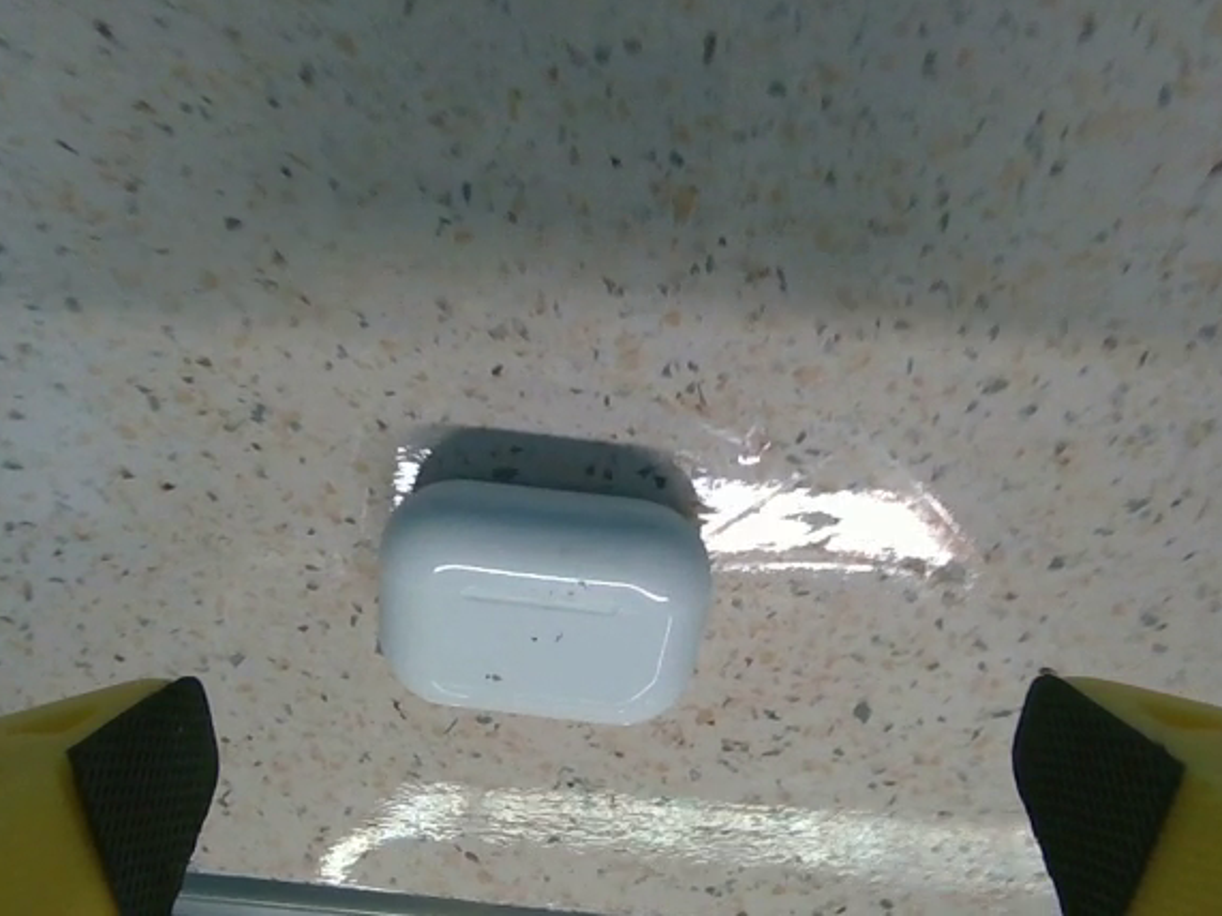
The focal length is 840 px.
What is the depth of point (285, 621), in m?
0.171
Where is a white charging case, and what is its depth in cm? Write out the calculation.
Position in the image: (527, 600)
Edges: (382, 584), (705, 621)
Span in the image = √((705 - 382)² + (621 - 584)²) = 325 px
Physical span ≈ 5.7 cm
Depth = focal length × physical span / span in the image = 840 × 5.7 / 325 = 14.7 cm
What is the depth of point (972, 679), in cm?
16.8
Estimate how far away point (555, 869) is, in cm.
18.9
